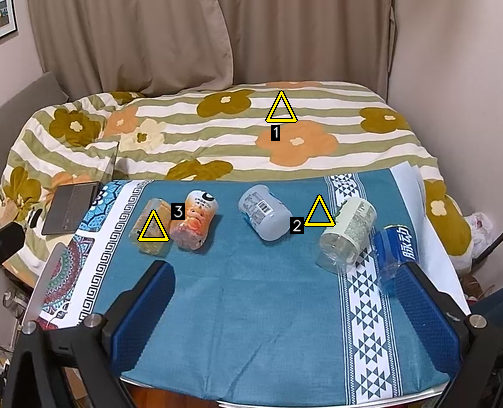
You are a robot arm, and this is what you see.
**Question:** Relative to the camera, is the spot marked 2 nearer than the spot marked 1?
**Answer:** yes

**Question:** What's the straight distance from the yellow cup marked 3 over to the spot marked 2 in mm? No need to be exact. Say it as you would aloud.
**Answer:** two hundred eighty-five millimetres

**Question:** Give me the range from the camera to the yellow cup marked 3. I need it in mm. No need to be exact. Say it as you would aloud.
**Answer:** four hundred ten millimetres

